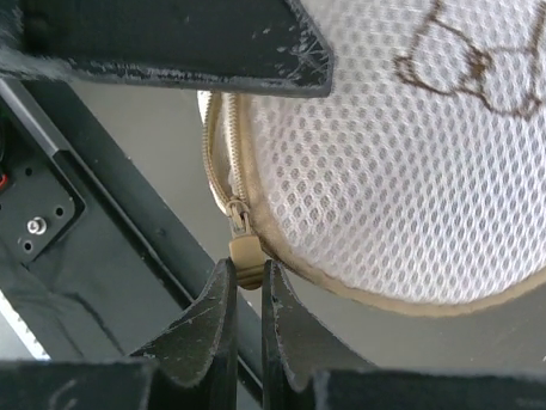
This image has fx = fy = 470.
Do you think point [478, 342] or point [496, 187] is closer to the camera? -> Point [496, 187] sits closer.
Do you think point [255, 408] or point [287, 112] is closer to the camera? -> Point [255, 408] sits closer.
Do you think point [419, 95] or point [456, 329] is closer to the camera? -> Point [419, 95] sits closer.
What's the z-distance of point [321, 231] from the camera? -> Point [321, 231] sits about 0.145 meters away.
